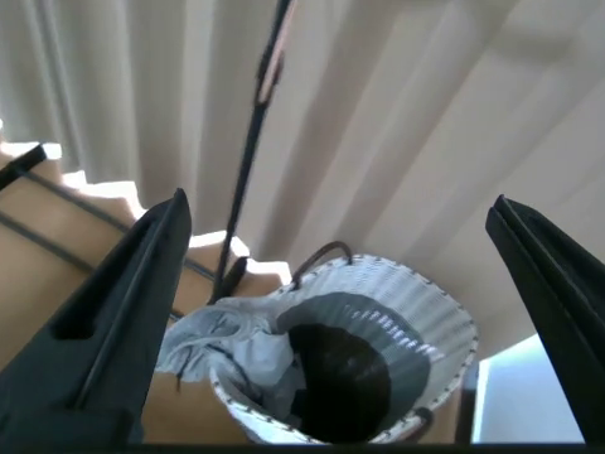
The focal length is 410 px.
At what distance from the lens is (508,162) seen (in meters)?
0.774

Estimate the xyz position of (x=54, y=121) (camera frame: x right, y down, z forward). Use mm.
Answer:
(-651, -277, 1087)

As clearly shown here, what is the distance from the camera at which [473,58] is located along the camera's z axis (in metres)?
0.648

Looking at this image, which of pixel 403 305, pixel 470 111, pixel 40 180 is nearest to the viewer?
pixel 470 111

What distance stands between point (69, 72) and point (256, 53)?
0.436m

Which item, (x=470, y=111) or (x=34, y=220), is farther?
(x=34, y=220)

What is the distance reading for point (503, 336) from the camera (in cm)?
105.1

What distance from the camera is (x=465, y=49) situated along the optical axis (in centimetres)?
64.1

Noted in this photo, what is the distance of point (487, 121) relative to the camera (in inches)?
28.53

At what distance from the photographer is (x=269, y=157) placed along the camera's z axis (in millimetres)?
951

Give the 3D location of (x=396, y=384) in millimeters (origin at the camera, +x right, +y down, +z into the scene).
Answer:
(224, 372, 960)

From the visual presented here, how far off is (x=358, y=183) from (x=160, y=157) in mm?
499

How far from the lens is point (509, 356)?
3.358 ft

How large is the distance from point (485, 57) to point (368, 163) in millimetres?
308

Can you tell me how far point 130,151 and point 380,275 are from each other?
0.690 m

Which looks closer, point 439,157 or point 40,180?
point 439,157

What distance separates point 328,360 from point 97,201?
0.796 metres

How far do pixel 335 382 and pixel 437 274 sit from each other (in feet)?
1.278

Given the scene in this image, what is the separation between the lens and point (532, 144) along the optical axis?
0.731 metres

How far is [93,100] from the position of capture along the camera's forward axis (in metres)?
0.962

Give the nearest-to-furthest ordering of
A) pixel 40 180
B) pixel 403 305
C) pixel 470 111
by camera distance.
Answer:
pixel 470 111 → pixel 403 305 → pixel 40 180

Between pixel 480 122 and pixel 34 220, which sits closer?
pixel 480 122

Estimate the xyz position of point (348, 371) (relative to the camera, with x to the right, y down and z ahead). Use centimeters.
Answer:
(11.9, 36.8, 103.6)
